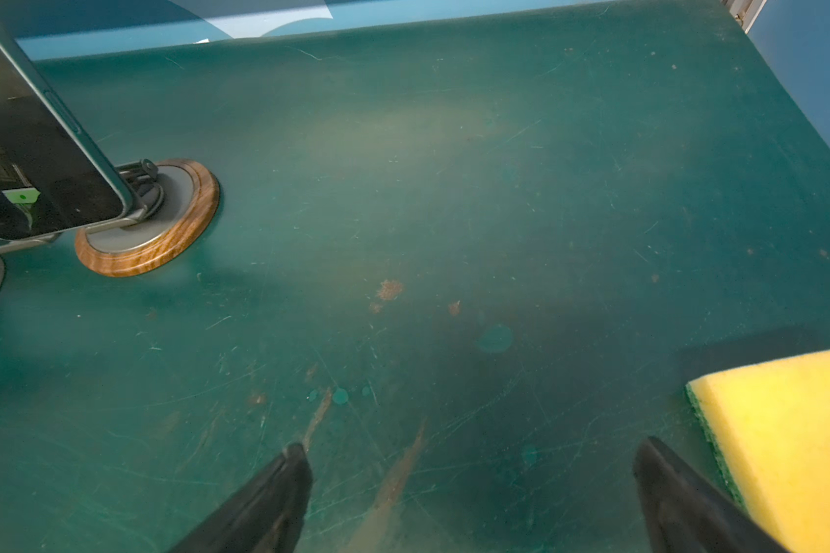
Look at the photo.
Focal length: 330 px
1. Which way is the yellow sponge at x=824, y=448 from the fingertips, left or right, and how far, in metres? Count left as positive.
-0.141
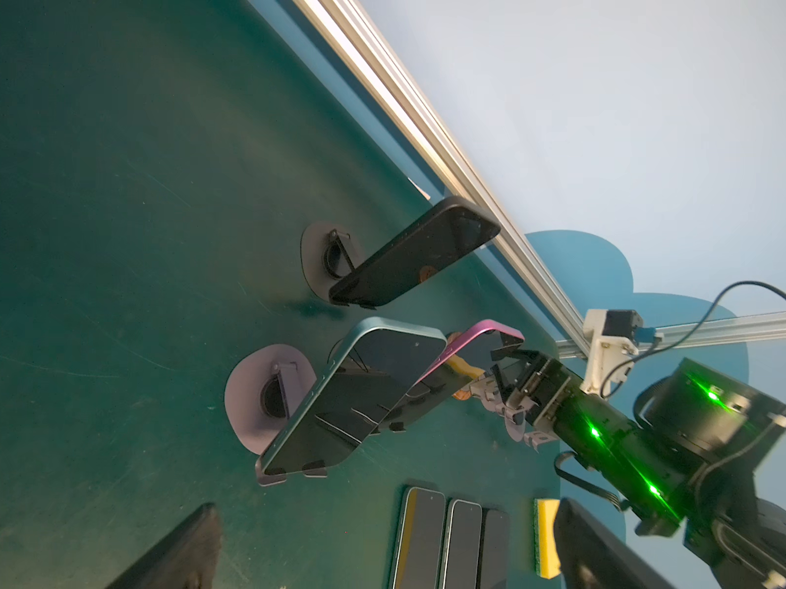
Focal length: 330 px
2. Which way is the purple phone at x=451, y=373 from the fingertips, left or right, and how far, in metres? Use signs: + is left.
-0.051
